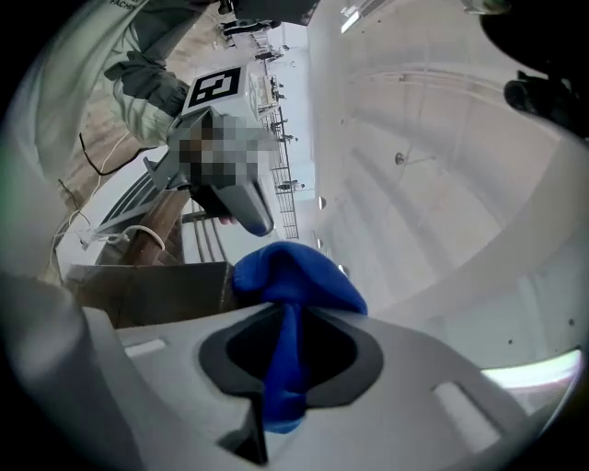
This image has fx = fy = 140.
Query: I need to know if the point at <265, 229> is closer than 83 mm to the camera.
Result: no
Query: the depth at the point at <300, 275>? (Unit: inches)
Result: 4.1 in
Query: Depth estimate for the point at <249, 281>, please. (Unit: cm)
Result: 10.5 cm
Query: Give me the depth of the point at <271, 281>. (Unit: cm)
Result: 10.7 cm
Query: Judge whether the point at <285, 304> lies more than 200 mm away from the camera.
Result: no
